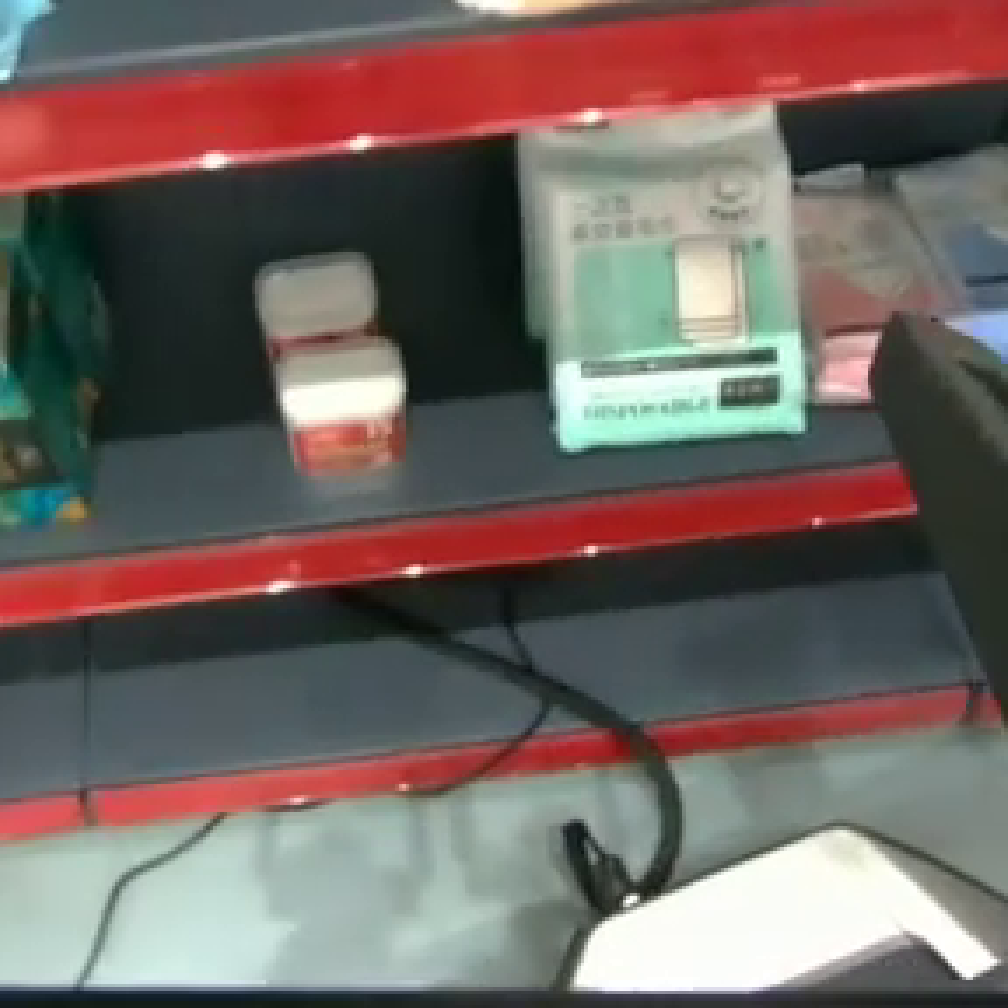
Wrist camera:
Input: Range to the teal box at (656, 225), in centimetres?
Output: 79.3 centimetres
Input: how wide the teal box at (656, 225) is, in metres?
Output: 0.181 metres
